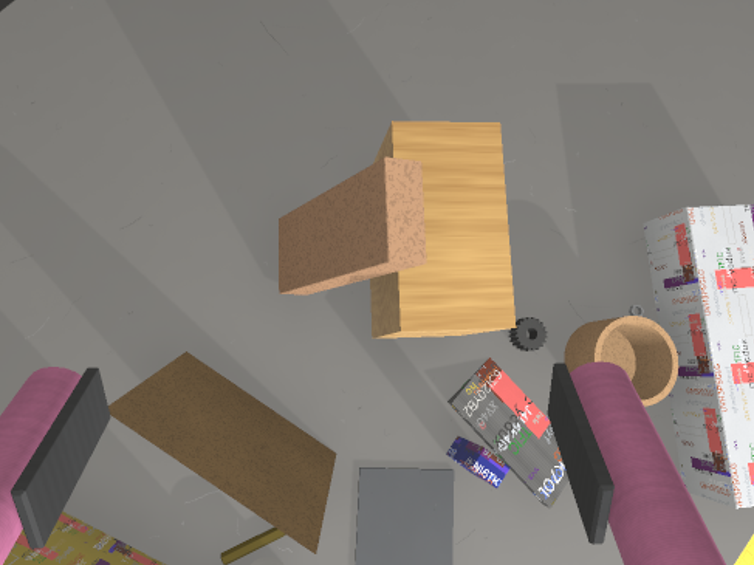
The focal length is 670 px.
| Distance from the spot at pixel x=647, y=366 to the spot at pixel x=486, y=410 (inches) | 5.2in |
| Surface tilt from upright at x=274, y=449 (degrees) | 15° |
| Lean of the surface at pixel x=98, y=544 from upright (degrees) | 0° |
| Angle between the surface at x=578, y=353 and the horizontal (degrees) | 89° |
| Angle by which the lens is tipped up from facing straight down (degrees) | 10° |
